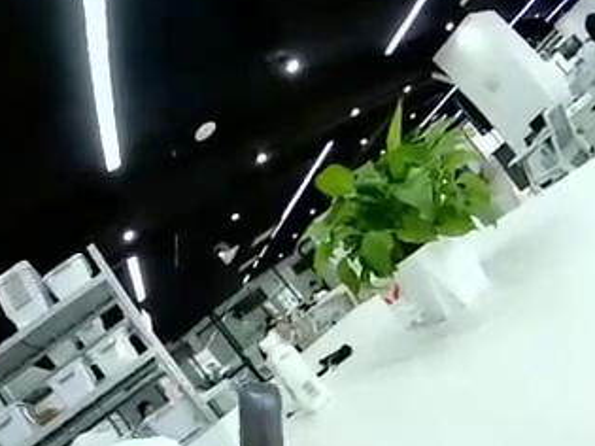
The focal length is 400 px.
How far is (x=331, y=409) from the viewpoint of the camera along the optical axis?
2.046 ft

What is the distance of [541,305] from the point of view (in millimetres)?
401

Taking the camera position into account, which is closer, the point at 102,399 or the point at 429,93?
the point at 102,399

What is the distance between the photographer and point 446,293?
0.634m

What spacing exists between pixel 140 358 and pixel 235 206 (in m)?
3.224

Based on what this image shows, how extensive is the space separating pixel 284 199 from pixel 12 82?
3.888 meters

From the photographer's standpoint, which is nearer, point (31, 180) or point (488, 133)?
point (31, 180)

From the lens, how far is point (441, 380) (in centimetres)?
43.1

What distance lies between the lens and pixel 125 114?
2758 mm

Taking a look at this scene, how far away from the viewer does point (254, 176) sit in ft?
16.100

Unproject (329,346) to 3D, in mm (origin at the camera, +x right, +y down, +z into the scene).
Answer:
(117, 428, 1340)

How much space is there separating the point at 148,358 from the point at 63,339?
976 millimetres

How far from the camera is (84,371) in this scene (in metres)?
1.989

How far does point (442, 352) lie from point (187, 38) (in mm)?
2753

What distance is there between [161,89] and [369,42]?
2.556 m

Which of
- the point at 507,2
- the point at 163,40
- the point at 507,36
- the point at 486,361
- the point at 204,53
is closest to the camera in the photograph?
the point at 486,361

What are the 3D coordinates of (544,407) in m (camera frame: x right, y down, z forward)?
(0.192, 0.126, 0.234)

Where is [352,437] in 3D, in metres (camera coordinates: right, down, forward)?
(0.076, 0.268, 0.450)

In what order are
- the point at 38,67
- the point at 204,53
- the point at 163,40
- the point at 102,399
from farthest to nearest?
the point at 204,53, the point at 163,40, the point at 102,399, the point at 38,67

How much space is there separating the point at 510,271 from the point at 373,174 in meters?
0.287

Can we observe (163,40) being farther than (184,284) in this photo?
No

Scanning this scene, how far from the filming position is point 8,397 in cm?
238.0

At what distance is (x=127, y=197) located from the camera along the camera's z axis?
3.568 meters
